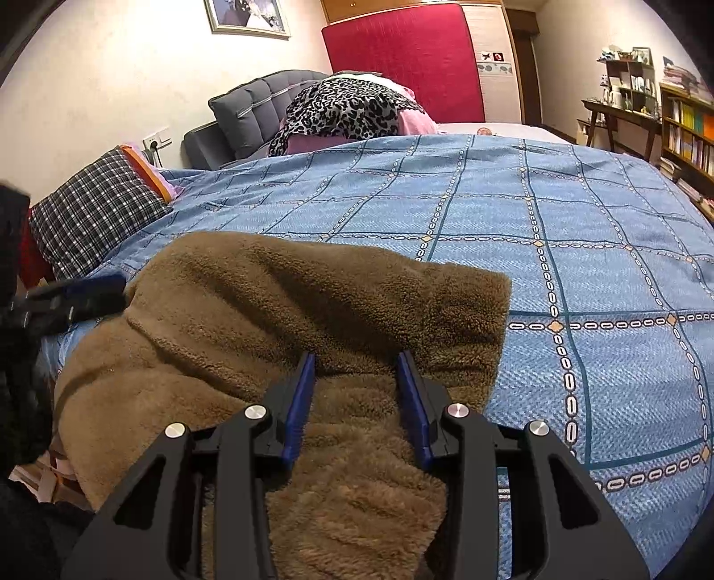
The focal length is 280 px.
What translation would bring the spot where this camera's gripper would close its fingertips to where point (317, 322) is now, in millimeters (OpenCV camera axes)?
(-19, -22, 5)

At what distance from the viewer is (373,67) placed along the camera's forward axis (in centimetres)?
254.9

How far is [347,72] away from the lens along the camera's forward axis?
169.0 cm

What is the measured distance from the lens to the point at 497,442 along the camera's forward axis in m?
0.063

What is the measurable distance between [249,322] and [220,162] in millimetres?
1517

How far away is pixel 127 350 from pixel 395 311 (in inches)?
6.42

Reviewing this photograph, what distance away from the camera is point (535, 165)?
408 millimetres

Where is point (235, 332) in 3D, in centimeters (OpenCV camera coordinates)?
(-6.1, 2.1, 13.3)

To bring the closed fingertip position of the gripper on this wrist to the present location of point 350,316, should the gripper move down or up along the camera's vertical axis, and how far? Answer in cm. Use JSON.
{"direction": "up", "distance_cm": 2.5}

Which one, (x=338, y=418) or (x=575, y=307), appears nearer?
(x=338, y=418)

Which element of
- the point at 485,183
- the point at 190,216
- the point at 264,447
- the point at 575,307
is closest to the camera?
the point at 264,447

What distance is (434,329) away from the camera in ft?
0.391

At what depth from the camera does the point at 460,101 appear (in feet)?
8.210

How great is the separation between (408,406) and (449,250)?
22.0 centimetres

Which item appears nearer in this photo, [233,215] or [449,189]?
[449,189]

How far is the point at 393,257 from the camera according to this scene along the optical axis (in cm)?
14.4

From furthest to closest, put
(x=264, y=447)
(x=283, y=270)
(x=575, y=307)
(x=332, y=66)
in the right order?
1. (x=332, y=66)
2. (x=575, y=307)
3. (x=283, y=270)
4. (x=264, y=447)

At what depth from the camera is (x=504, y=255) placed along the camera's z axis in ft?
0.809

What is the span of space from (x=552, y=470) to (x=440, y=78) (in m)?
3.624

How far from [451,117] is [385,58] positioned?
3.657ft

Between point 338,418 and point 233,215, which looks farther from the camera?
point 233,215

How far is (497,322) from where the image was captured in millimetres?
110

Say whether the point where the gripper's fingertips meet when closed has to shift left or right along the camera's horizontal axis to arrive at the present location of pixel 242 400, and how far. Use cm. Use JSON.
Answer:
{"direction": "left", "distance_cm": 5.2}

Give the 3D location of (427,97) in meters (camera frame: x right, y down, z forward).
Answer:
(0.888, -2.347, 2.598)

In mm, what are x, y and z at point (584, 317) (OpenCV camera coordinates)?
(182, 20, 159)

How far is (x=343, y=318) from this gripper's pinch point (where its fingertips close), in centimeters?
2.5

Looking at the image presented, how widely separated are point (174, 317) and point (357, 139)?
3.435 feet
